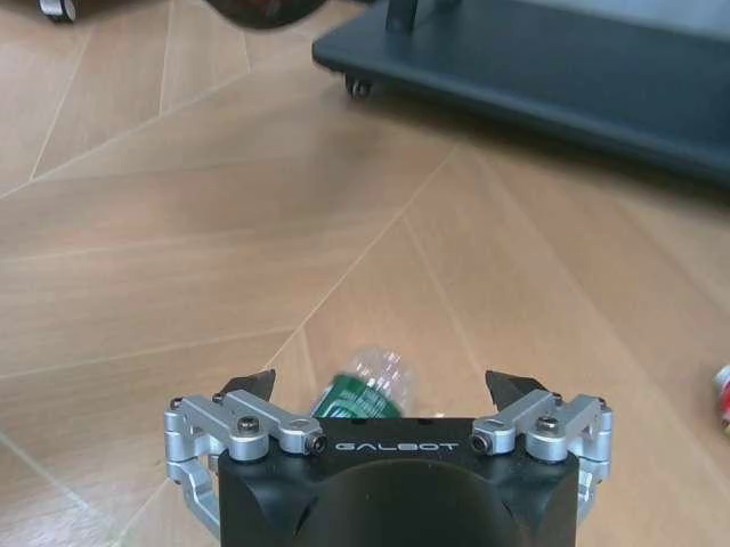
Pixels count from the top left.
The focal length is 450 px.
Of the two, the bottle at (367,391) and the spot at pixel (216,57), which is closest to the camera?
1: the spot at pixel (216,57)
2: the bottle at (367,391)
2
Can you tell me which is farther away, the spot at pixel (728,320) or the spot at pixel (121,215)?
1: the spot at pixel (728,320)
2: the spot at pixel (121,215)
2
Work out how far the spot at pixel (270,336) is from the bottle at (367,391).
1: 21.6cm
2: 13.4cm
2
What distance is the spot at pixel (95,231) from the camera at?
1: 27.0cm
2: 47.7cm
2
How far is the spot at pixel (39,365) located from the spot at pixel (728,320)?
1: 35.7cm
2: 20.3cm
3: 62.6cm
3
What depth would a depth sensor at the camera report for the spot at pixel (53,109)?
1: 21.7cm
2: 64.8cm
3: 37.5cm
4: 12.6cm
2
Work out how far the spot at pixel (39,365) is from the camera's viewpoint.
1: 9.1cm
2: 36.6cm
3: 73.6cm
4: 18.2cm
2
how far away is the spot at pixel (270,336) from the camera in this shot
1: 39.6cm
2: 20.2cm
1
